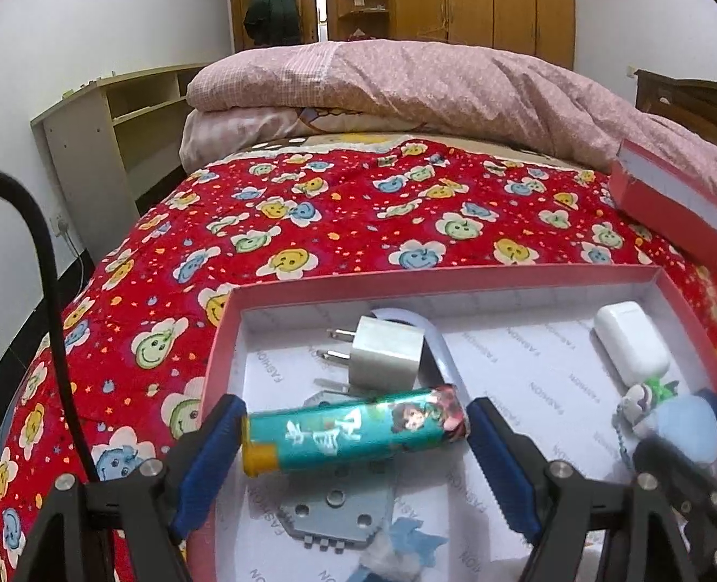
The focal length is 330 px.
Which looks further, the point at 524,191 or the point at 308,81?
the point at 308,81

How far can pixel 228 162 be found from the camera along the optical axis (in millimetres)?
439

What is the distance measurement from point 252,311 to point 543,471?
139 mm

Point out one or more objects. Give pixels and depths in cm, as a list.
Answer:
- bedspread (345, 223): 25.9 cm
- quilt (421, 87): 54.4 cm
- teal tube (351, 431): 10.3 cm

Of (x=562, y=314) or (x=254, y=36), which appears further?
(x=254, y=36)

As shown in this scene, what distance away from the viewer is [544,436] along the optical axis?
0.408 ft

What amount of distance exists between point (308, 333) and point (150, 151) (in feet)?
5.983

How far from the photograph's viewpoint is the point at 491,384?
14.5cm

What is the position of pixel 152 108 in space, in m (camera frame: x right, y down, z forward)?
(-0.821, -0.757, 1.002)

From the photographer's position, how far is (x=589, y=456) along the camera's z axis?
0.373 feet

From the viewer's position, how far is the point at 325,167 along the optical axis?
0.382 meters

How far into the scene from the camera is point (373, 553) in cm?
8.4

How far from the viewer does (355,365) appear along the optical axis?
0.132 metres

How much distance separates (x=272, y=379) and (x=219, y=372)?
0.100 ft

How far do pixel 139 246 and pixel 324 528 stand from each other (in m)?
0.293

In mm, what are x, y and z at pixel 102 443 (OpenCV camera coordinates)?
(-129, 74, 116)

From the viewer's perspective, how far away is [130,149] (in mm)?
1181

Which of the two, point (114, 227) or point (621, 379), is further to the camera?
point (114, 227)
